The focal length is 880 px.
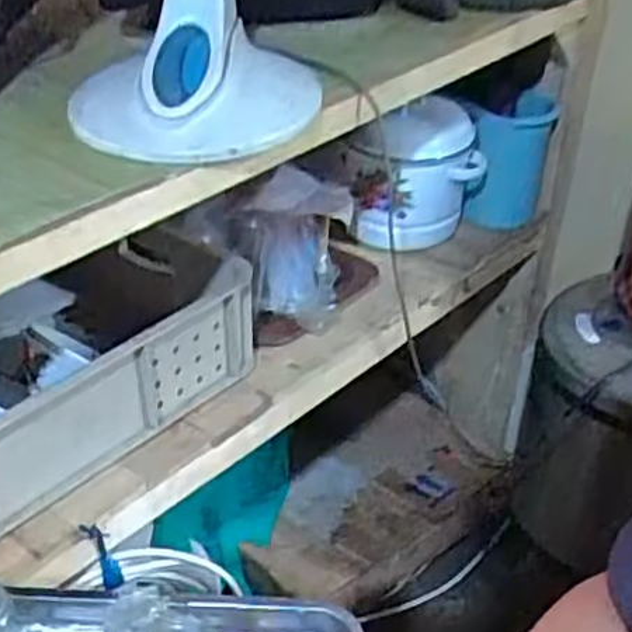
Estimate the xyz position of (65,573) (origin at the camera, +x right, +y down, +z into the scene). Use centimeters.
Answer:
(-27.2, 27.7, 89.8)

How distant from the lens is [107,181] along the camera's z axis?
2.614ft

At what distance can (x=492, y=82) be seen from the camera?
4.289ft

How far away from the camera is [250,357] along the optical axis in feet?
3.574

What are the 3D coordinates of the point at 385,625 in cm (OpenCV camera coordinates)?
(12.2, 53.7, 146.4)

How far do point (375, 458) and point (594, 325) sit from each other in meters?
0.600

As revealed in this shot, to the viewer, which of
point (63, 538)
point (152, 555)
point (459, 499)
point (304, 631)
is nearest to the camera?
point (304, 631)

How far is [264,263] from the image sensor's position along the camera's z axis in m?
1.157

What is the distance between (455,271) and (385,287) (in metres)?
0.126

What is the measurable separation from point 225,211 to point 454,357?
2.347 feet

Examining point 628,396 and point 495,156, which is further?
point 495,156

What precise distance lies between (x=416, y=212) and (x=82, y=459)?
2.128ft

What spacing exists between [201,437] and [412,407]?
82.5cm

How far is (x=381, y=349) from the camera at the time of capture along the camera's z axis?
48.50 inches

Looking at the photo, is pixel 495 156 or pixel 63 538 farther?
pixel 495 156

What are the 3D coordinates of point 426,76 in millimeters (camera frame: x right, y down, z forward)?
(123, -266, 1107)

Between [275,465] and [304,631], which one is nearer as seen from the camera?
[304,631]

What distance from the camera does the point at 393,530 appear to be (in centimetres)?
151.0

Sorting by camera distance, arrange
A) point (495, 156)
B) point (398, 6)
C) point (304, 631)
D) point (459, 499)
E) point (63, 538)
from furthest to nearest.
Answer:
point (459, 499) > point (495, 156) > point (398, 6) > point (63, 538) > point (304, 631)

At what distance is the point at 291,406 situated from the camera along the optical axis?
1110 millimetres

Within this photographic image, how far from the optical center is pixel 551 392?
119.6 cm

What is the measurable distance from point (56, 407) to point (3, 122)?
0.280m

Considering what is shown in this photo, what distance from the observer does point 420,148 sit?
4.232 feet
